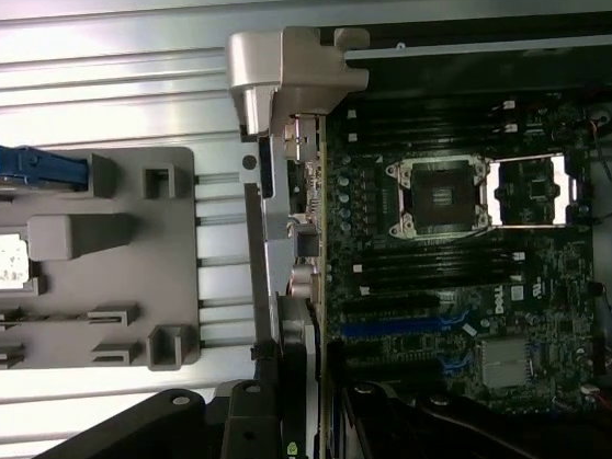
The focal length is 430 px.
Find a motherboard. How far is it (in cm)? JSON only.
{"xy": [459, 209], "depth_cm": 39.6}
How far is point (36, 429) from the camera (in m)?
0.422
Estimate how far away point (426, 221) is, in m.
0.397
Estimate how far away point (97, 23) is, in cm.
40.6
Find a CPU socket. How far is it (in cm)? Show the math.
Location: (442, 196)
Opposite edges: (399, 199), (486, 194)
Span in pixels = √((486 - 399)² + (199 - 194)²) = 87 px
Physical span ≈ 8.0 cm
Distance = focal length × physical span / span in pixels = 430 × 8.0 / 87 = 39.5 cm
